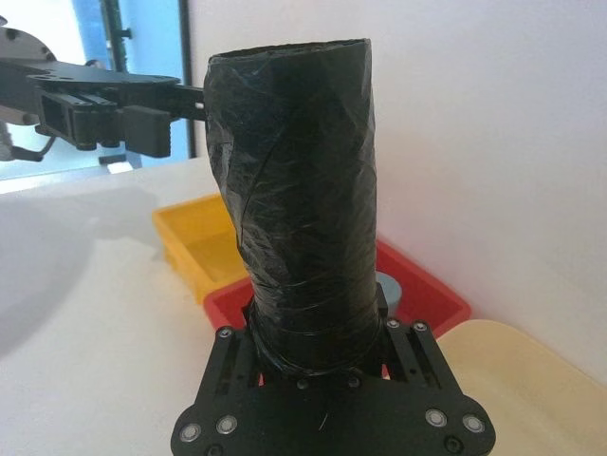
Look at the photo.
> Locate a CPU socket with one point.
I can't see the CPU socket here.
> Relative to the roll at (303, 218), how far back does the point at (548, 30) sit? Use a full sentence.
The depth of the point at (548, 30) exceeds that of the roll at (303, 218) by 20.0 cm.
